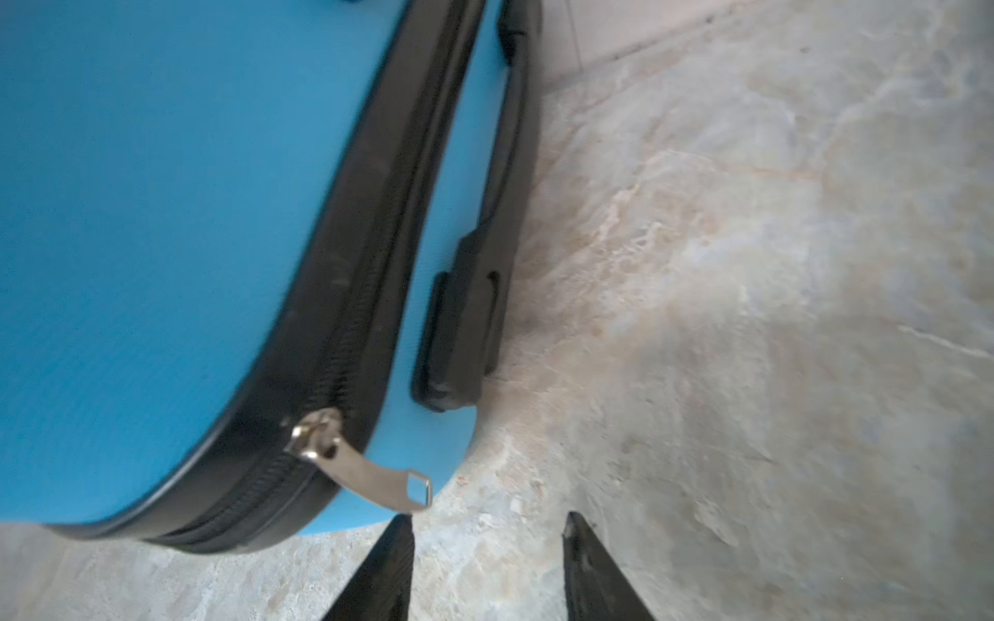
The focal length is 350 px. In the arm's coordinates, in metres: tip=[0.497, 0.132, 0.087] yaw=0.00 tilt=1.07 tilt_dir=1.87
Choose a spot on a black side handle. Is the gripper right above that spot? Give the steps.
Black side handle: pixel (461, 345)
Spot straight below the gripper: (550, 537)
Offset right in the picture ≈ -0.003 m
Offset up in the picture ≈ 0.051 m
Picture right, in the arm's axes = (cos(yaw), sin(yaw)) = (cos(0.00), sin(0.00)) = (1.000, 0.000)
Picture up, in the arm's axes = (-sin(yaw), cos(yaw)) = (0.000, 1.000)
Move = offset right × picture right + offset up × picture up = -0.003 × (1.000, 0.000) + 0.051 × (0.000, 1.000) = (-0.003, 0.051) m
Goal = tip + move = (0.497, 0.132) + (-0.003, 0.051) = (0.494, 0.183) m
Distance to move = √((-0.003)² + 0.051²) = 0.051 m
Lined up (within 0.02 m)? 0.051 ≥ 0.02, so no
